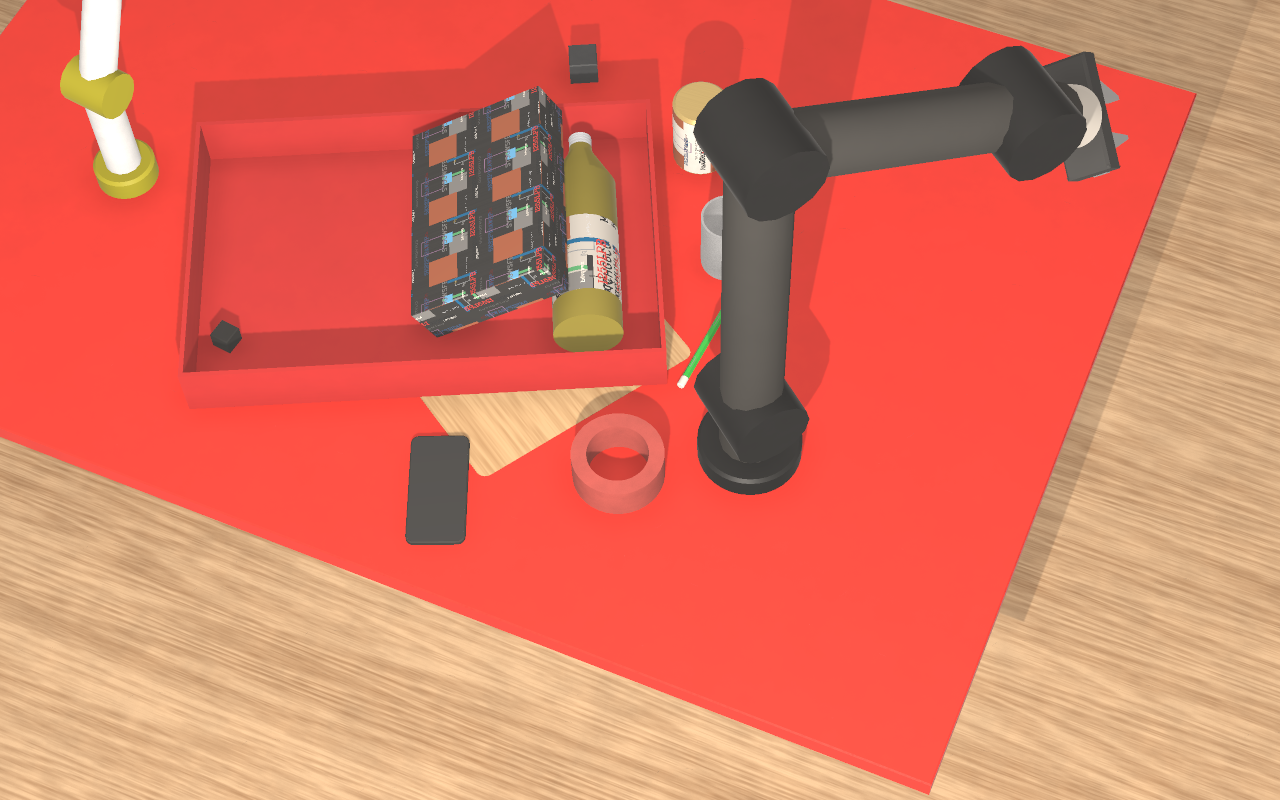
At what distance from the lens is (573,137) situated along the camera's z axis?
2.93 m

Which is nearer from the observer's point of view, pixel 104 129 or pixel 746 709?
pixel 746 709

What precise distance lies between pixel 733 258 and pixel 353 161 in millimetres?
819

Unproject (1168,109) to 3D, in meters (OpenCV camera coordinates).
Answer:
(0.715, -0.393, 3.005)

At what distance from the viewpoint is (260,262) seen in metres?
2.90

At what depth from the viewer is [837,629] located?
2.60 m

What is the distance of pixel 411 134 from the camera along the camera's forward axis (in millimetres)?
2967

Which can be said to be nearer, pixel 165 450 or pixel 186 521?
pixel 165 450

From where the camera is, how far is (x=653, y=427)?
2.70 meters

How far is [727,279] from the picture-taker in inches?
94.08

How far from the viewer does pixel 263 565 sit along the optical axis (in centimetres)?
336.2

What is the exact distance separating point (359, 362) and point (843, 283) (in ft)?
2.06

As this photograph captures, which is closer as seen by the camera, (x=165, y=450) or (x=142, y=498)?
(x=165, y=450)

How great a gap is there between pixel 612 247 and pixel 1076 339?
1.965ft

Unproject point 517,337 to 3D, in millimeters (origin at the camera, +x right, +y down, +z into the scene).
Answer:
(-156, -80, 2828)

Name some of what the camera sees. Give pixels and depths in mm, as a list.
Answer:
- block [583, 63]: 3020 mm
- box [488, 213]: 2800 mm

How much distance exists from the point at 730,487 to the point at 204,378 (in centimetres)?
65.9

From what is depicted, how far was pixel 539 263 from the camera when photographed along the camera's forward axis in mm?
2717
